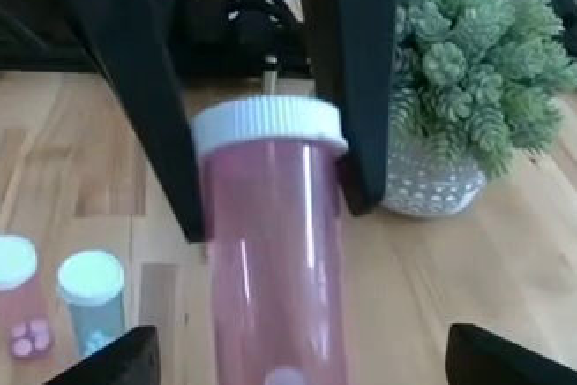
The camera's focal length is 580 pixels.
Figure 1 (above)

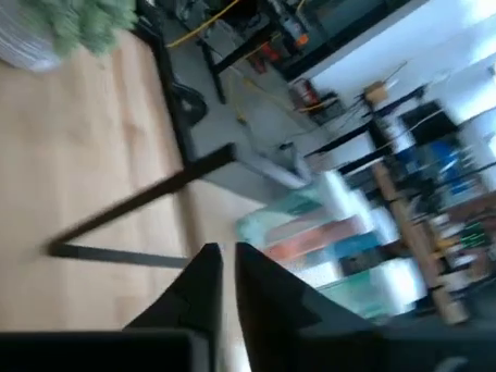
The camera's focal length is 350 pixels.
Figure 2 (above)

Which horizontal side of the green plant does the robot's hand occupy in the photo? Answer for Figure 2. right
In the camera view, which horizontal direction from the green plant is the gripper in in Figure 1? left
